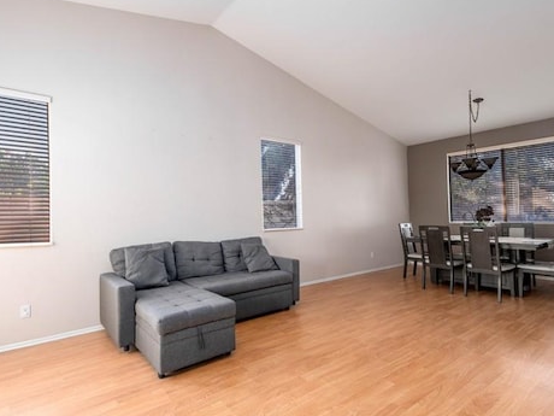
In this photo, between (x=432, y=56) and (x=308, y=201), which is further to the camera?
(x=308, y=201)

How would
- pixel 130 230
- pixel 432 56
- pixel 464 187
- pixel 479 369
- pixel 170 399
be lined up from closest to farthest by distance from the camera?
pixel 170 399 → pixel 479 369 → pixel 130 230 → pixel 432 56 → pixel 464 187

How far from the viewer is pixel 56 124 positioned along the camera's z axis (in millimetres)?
3171

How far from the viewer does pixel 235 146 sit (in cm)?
465

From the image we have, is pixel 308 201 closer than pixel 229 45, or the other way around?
pixel 229 45

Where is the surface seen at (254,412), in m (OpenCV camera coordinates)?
(-0.15, 1.27, 1.98)

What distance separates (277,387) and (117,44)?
390cm

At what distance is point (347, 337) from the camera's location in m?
3.21

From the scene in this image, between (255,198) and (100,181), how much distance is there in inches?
86.2

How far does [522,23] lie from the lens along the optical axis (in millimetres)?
3638

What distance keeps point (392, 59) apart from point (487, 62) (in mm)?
1148

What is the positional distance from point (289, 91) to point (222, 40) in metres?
1.37

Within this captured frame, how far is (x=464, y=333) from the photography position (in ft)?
10.8

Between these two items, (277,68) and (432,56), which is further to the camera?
(277,68)

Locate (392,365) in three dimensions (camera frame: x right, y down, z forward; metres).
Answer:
(0.90, 1.26, 2.61)

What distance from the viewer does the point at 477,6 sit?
137 inches

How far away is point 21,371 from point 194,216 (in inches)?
91.9

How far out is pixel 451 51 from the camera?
4237mm

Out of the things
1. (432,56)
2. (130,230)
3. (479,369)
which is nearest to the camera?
(479,369)

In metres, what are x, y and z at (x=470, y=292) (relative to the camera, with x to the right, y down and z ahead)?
(2.81, 1.24, 4.91)

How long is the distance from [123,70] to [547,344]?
509 centimetres

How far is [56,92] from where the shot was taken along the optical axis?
3.18 m

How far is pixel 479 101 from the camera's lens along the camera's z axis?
5.34 metres
